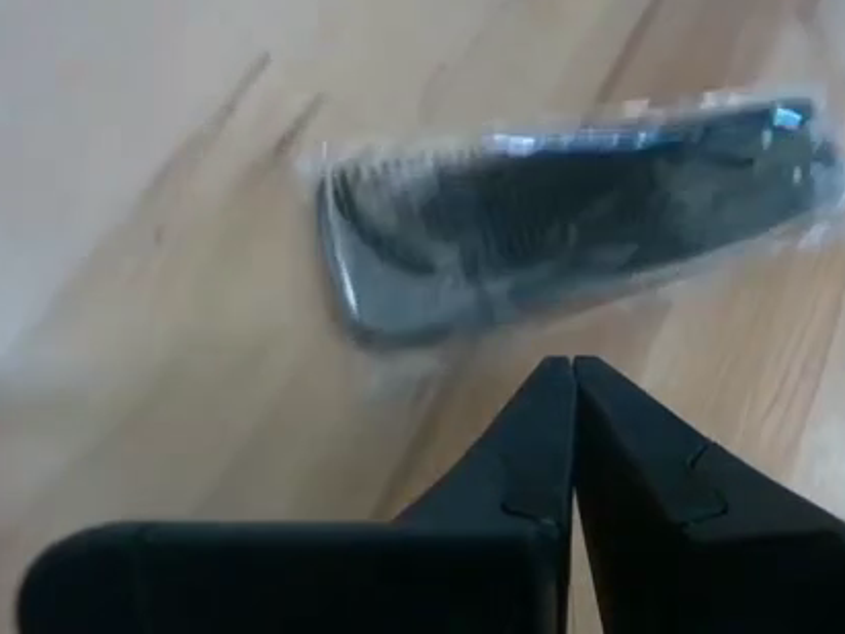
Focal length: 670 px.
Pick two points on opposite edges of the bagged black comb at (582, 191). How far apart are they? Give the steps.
Actual size ≈ 3.2 cm
Edges: (571, 130), (601, 291)
Size in pixels = √((601 − 571)² + (291 − 130)²) = 164 px
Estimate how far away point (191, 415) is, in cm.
9.2
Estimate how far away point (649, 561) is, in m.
0.066
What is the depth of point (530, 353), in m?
0.118
